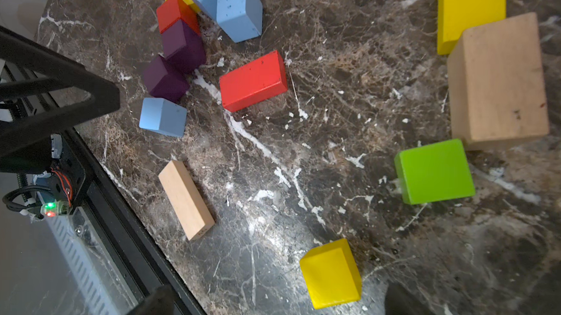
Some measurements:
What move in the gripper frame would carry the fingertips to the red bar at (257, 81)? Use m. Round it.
The gripper should go 0.02 m left, 0.07 m up and 0.14 m forward.
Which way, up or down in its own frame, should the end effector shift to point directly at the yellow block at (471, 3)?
Shift up.
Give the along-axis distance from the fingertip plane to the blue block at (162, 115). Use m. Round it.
Approx. 0.15 m.
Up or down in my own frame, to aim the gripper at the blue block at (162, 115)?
It's up.
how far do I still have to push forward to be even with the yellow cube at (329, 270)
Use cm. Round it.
3 cm in the pointing direction.
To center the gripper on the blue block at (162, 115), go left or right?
Left, that's it.
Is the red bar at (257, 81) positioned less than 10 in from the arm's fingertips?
Yep
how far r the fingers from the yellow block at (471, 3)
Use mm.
About 191 mm from the yellow block at (471, 3).
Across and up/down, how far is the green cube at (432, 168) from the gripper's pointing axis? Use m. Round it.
Shift 0.08 m right and 0.04 m up.
